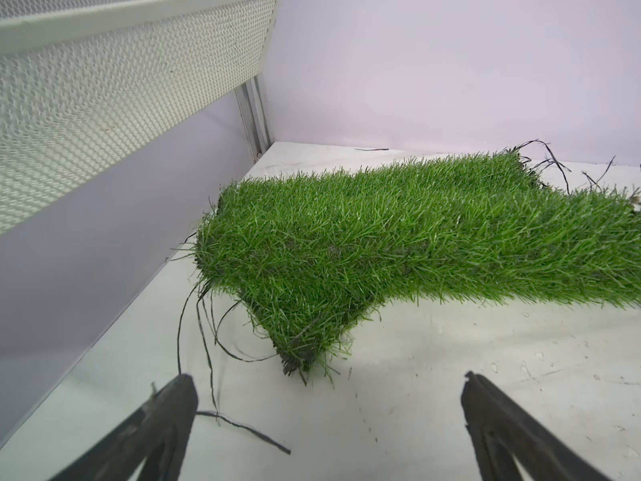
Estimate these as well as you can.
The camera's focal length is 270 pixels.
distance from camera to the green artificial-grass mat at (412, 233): 18.3 cm.
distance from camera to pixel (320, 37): 36.8 cm.
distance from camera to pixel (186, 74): 15.4 cm.
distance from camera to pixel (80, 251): 25.5 cm.
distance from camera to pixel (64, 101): 10.4 cm.
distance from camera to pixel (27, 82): 9.2 cm.
